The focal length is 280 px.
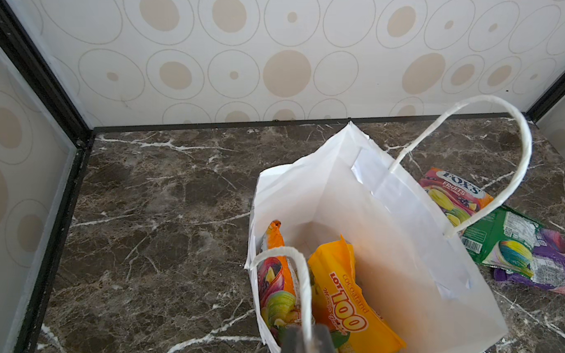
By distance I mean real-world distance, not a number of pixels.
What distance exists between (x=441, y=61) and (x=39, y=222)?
2.838 feet

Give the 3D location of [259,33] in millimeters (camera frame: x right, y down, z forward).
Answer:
(-41, -250, 533)

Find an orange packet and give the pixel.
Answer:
[345,304]

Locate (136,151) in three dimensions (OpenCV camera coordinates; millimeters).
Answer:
(-289, -46, 584)

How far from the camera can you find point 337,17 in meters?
0.526

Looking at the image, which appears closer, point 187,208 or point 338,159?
point 338,159

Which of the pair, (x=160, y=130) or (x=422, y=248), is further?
(x=160, y=130)

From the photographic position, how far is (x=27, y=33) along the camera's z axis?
486 millimetres

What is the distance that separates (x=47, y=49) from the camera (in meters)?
0.508

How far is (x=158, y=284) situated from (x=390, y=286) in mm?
345

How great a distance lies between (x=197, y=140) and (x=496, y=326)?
0.569 m

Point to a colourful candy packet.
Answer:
(275, 292)

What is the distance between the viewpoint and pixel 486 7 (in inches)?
21.16

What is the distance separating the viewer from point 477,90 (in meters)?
0.708

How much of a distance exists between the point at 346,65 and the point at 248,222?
381 millimetres

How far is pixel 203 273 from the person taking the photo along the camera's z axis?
17.89 inches

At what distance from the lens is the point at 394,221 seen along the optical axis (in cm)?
26.7

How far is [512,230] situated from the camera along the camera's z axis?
18.53 inches
